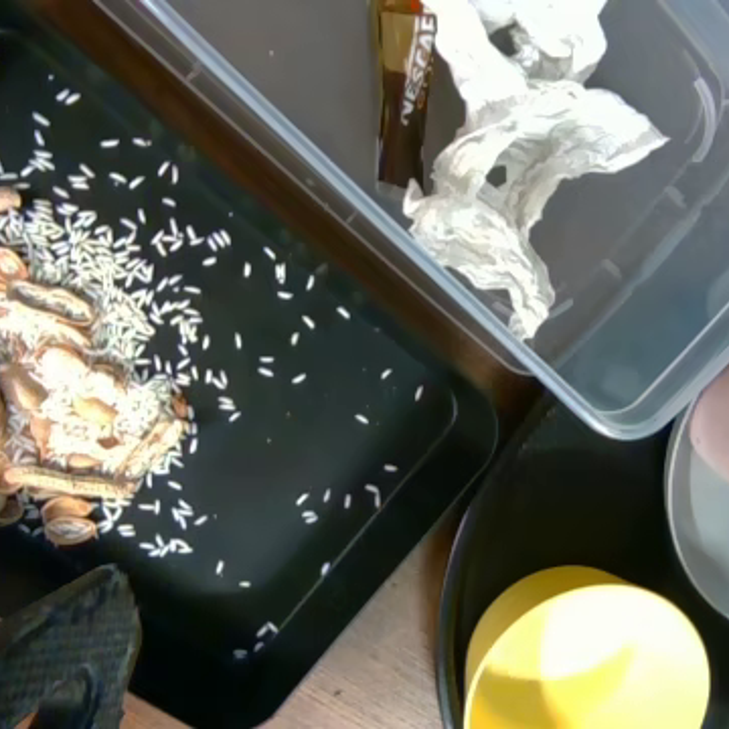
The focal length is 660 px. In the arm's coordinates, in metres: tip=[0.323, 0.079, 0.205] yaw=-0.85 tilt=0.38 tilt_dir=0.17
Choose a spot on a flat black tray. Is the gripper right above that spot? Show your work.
Flat black tray: at (341, 406)
Spot straight below the gripper: (365, 378)
Error right in the image ≈ -0.011 m
Error up in the image ≈ -0.013 m
Image right, in the arm's axes = (cos(yaw), sin(yaw)) = (cos(-0.85), sin(-0.85)) = (0.660, -0.751)
Image up, in the arm's axes = (-sin(yaw), cos(yaw)) = (0.751, 0.660)
Move = error right · image right + error up · image up = -0.011 · (0.660, -0.751) + (-0.013) · (0.751, 0.660) = (-0.017, 0.000) m
New position = tip + move = (0.323, 0.079) + (-0.017, 0.000) = (0.306, 0.079) m
Distance to move = √((-0.017)² + 0.000²) = 0.017 m
Lined up (within 0.02 m)? 0.017 < 0.02, so yes
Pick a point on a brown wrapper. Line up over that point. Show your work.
Brown wrapper: at (399, 92)
Spot straight below the gripper: (365, 378)
Error right in the image ≈ 0.012 m
Error up in the image ≈ 0.117 m
Image right, in the arm's axes = (cos(yaw), sin(yaw)) = (cos(-0.85), sin(-0.85)) = (0.660, -0.751)
Image up, in the arm's axes = (-sin(yaw), cos(yaw)) = (0.751, 0.660)
Move = error right · image right + error up · image up = 0.012 · (0.660, -0.751) + 0.117 · (0.751, 0.660) = (0.096, 0.068) m
New position = tip + move = (0.323, 0.079) + (0.096, 0.068) = (0.419, 0.147) m
Distance to move = √(0.096² + 0.068²) = 0.118 m
Already lined up (within 0.02 m)? 0.118 ≥ 0.02, so no
